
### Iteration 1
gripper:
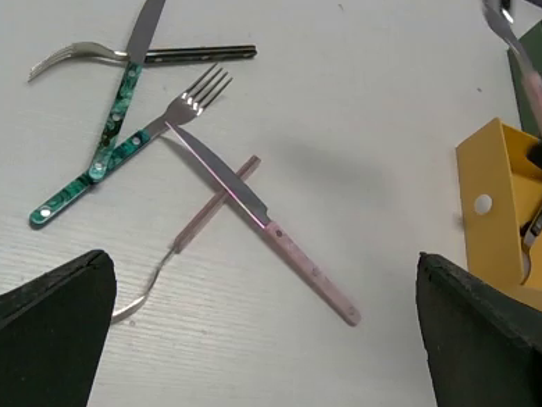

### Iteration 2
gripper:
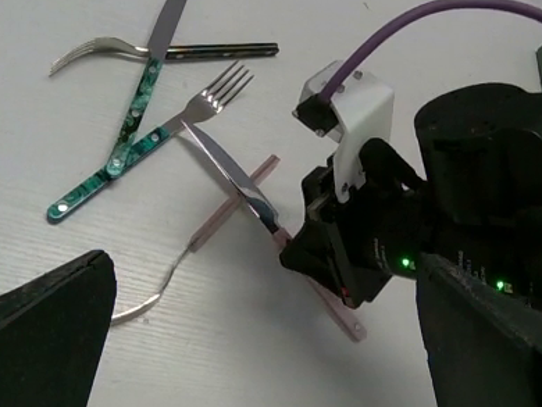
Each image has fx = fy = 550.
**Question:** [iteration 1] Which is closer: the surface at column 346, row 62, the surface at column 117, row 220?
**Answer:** the surface at column 117, row 220

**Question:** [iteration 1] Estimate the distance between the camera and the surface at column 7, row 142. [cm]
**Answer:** 41.5 cm

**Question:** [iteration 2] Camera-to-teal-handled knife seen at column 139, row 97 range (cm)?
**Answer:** 44.8 cm

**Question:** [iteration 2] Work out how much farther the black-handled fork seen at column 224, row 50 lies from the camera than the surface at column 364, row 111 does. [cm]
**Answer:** 19.2 cm

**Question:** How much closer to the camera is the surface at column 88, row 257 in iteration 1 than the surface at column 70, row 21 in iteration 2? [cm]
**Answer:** 33.0 cm

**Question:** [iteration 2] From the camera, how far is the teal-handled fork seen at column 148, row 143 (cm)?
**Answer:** 44.1 cm

